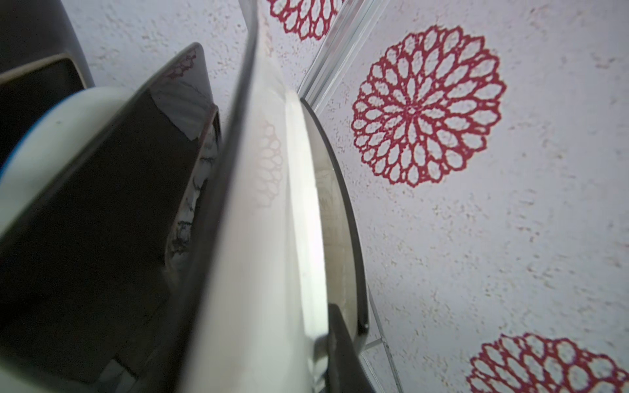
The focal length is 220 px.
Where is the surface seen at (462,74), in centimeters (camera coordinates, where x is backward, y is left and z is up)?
(-28.3, -19.3, 14.2)

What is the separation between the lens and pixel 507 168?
10.10 inches

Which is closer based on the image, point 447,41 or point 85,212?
point 85,212

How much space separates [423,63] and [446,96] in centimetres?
5.8

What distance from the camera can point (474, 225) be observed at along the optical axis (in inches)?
11.06

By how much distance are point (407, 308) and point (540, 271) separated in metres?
0.17

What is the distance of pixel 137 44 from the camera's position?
10.44 inches

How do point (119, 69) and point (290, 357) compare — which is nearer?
point (290, 357)

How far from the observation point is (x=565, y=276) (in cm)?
22.9

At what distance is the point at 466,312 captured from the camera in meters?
0.29

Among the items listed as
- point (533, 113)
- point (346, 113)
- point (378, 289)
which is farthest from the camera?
point (346, 113)

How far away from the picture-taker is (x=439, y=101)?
30.2cm

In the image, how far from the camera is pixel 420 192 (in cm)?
32.4

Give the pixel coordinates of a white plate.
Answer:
[272,210]

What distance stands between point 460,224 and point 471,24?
23.6cm

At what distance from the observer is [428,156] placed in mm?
314

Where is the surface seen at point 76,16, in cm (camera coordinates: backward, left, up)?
(-22.6, 24.3, 16.9)

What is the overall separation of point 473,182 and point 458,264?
0.341 feet
